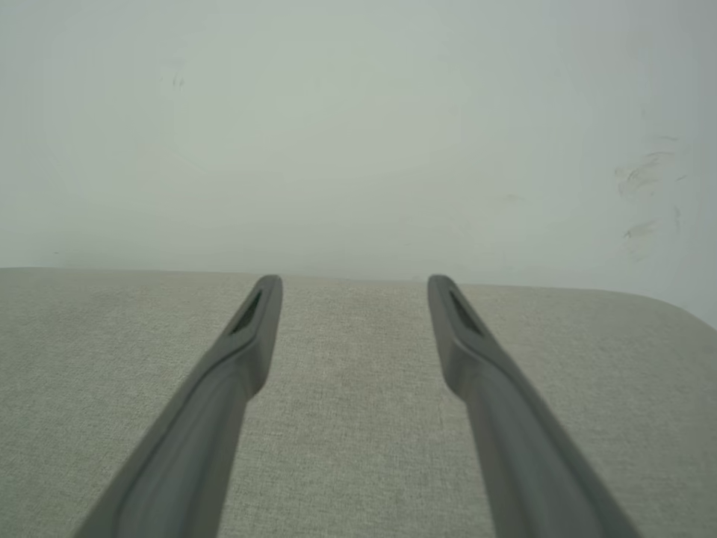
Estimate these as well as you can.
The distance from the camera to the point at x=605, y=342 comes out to 354 mm.
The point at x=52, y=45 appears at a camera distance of 576 mm.
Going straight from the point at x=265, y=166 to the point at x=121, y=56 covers 292 mm.
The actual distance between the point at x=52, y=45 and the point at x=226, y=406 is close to 813 mm.
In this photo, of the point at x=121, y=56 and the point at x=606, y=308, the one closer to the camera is the point at x=606, y=308.
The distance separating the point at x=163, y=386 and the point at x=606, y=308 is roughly 462 mm.
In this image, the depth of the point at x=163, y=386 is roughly 288 mm.
